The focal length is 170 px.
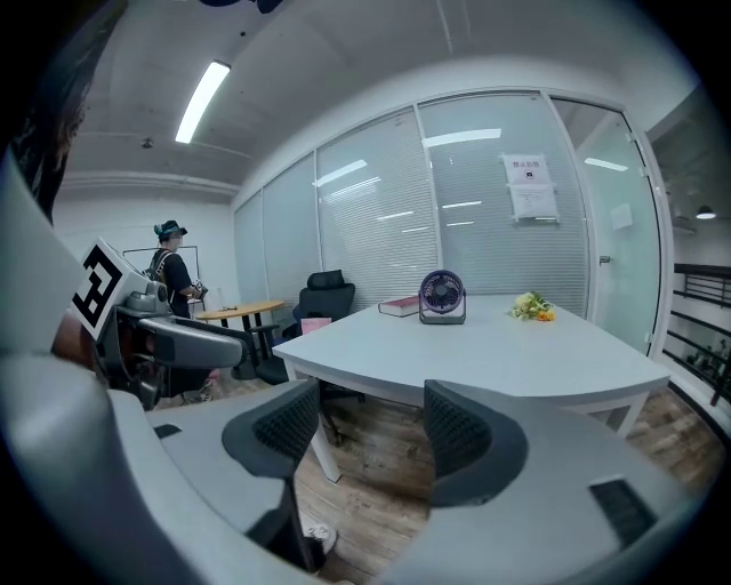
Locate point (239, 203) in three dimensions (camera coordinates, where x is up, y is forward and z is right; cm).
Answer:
(173.4, 253.6, -237.0)

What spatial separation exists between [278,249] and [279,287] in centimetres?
49.5

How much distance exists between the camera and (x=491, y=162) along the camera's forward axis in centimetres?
86.9

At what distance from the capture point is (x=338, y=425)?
1.017 metres

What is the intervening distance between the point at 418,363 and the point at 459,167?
4.493ft

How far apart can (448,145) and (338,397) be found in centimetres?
212.8

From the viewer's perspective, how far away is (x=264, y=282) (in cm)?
232.5

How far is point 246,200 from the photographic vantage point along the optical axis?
7.754ft

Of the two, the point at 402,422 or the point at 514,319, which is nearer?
the point at 514,319

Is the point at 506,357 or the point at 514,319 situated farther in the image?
the point at 514,319

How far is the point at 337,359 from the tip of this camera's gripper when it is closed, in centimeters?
34.1

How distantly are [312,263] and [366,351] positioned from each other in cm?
152.9

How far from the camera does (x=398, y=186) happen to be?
4.010 ft

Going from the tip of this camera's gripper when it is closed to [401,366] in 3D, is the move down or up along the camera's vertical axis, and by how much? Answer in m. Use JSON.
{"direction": "down", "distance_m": 0.097}

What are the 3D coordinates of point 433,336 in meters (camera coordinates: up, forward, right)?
(-0.120, 0.506, 0.203)

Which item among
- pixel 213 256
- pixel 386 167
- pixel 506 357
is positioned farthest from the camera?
pixel 213 256

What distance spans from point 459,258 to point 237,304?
3629 mm

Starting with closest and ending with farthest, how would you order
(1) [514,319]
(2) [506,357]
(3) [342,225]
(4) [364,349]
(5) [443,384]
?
(5) [443,384] → (2) [506,357] → (4) [364,349] → (1) [514,319] → (3) [342,225]

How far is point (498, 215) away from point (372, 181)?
1.017m

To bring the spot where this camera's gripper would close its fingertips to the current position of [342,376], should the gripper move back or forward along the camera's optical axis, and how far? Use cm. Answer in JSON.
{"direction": "forward", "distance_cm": 27.2}

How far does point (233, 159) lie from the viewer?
7.341 feet

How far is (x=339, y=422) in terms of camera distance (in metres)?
1.049

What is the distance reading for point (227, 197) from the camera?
8.625 feet

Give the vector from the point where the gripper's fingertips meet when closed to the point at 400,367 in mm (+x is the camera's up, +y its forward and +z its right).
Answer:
(-99, 251, 79)

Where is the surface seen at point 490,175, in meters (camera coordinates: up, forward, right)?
(0.846, 0.896, 0.852)

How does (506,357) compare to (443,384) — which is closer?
(443,384)

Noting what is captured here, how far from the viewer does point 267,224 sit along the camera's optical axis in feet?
6.932
